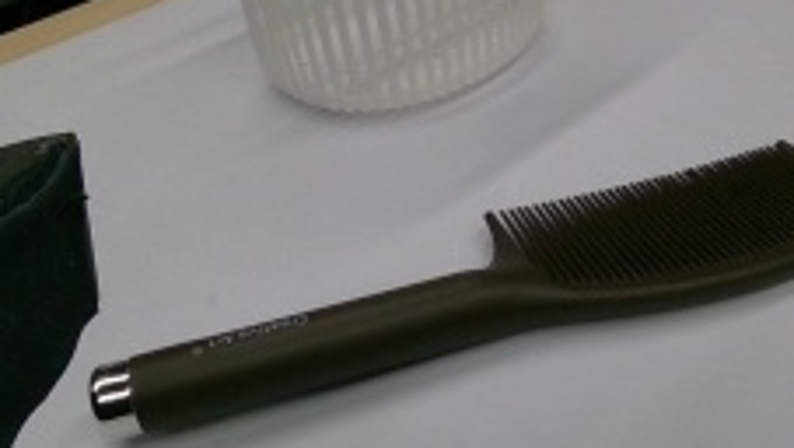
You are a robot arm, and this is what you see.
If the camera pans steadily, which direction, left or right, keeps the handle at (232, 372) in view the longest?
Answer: Left.
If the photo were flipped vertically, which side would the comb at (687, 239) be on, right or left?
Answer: Right.
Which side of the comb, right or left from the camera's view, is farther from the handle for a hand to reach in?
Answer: Right.
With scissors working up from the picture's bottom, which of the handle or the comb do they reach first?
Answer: The handle.
